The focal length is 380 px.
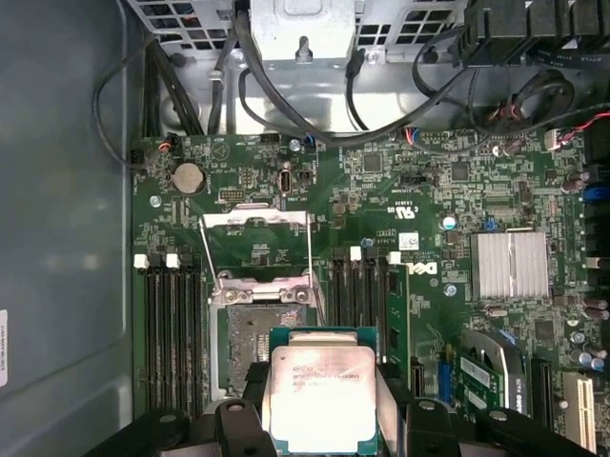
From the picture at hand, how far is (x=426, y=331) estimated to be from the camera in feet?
0.812

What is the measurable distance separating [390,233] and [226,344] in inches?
5.11

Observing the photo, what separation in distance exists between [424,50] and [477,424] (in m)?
0.225

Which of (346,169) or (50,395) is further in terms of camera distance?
(346,169)

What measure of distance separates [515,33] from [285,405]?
199 mm

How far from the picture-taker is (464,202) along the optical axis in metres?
0.250

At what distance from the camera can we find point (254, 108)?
27.0 cm

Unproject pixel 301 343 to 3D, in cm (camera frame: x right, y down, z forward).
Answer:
(0.0, 4.6, 15.9)

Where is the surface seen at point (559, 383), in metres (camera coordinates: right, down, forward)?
(0.167, 0.098, 0.243)

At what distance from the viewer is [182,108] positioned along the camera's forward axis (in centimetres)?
26.6

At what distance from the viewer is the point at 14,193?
15.2cm

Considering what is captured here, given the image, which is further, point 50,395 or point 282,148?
point 282,148

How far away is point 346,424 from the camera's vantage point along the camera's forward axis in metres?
0.153

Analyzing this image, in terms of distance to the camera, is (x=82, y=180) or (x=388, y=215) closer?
(x=82, y=180)

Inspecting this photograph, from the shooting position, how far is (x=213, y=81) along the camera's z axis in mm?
271

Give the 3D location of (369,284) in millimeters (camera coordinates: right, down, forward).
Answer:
(43, 33, 245)

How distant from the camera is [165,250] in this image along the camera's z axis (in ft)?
0.827

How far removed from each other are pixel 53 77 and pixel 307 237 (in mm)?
162

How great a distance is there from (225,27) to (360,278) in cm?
18.1

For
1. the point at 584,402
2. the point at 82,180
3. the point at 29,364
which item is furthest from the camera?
the point at 584,402

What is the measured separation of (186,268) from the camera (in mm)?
245

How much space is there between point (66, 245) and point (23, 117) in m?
0.063

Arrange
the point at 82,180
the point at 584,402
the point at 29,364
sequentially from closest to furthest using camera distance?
the point at 29,364 → the point at 82,180 → the point at 584,402
